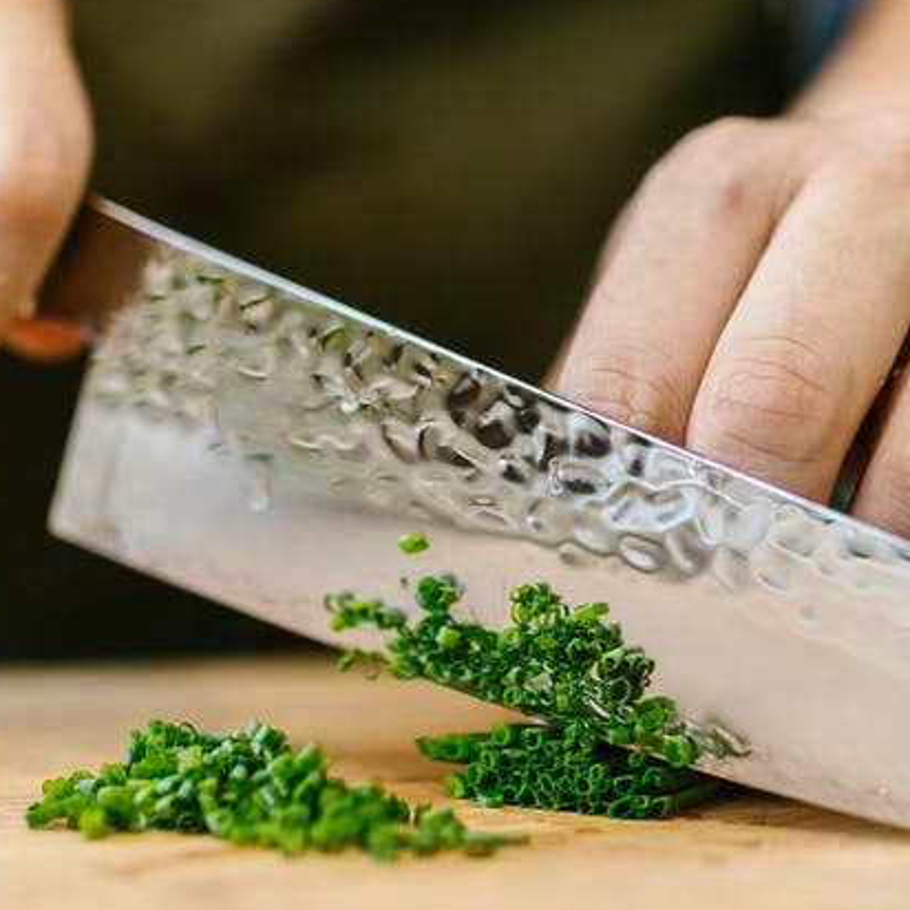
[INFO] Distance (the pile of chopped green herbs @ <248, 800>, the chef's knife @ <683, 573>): 68mm.
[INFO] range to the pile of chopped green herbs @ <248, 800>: 389mm.
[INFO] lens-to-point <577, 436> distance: 402mm.
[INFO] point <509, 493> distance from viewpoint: 413mm.
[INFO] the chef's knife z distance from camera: 402mm.
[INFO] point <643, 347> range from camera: 408mm.
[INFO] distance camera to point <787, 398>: 393mm.
